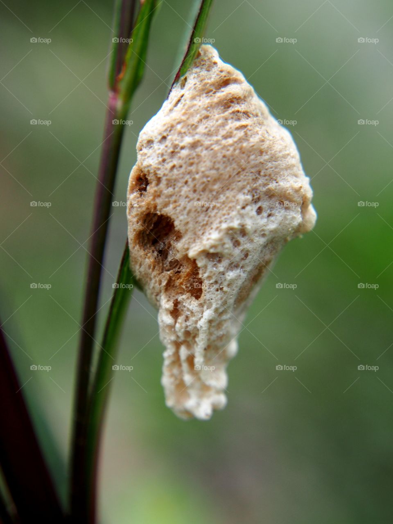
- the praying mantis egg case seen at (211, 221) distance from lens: 3.2 cm
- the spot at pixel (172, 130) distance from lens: 3.1 cm
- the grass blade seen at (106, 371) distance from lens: 3.7 cm
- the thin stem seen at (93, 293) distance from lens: 3.6 cm
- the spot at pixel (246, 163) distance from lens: 3.1 cm
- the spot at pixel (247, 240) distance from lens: 3.2 cm
